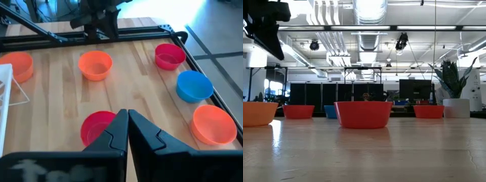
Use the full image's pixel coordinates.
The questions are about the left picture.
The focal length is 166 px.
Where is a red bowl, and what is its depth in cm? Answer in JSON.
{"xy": [98, 126], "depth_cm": 47.8}
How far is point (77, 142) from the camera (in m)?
0.449
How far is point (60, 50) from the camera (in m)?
0.667
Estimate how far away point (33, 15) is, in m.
1.755
